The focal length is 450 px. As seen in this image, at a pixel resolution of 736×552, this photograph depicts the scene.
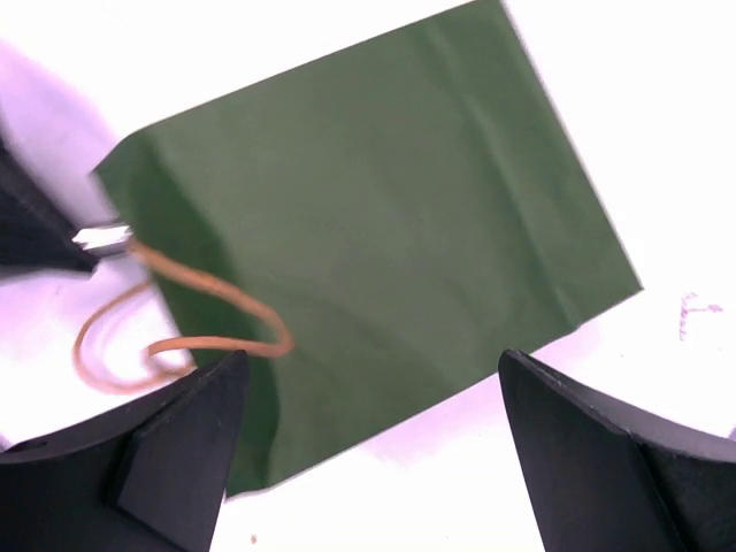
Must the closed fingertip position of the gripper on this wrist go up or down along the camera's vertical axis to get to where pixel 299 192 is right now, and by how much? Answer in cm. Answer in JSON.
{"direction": "up", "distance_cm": 7.0}

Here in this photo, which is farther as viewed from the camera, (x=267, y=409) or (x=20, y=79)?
(x=20, y=79)

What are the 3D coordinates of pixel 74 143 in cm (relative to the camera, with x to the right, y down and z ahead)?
(-24.7, -11.4, 36.4)

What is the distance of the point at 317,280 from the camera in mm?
262

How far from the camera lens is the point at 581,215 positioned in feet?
0.905

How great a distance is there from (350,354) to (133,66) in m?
0.307

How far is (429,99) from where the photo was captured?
27.1cm

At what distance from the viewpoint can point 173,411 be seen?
9.2 centimetres

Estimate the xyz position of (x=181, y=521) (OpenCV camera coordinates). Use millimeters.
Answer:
(-42, 51, 97)

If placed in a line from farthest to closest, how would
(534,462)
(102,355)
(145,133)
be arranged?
(102,355) → (145,133) → (534,462)

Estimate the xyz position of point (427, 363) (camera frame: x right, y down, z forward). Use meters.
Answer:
(0.030, 0.048, 0.272)

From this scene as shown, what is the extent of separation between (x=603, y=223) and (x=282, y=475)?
247 millimetres

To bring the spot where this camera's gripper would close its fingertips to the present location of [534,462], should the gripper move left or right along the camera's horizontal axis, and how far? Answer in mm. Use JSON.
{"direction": "right", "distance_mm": 42}

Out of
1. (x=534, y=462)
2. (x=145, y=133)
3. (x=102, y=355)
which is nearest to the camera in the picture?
(x=534, y=462)

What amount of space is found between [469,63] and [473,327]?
16.0cm

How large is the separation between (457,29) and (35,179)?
258 mm

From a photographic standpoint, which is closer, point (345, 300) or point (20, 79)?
point (345, 300)

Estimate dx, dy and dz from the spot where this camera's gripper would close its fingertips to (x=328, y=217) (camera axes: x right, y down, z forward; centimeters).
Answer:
(-2.7, -5.6, 11.4)

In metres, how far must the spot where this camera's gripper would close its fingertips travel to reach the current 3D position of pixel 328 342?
0.118

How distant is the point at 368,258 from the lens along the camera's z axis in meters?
0.265

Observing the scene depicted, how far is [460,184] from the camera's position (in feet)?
0.892

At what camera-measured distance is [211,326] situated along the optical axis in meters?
0.262

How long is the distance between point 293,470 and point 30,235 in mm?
199

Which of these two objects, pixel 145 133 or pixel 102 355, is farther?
pixel 102 355

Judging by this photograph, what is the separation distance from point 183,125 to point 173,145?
0.013 meters

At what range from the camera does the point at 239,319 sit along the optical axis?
0.261 meters

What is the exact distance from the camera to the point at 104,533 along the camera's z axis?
7.0 centimetres
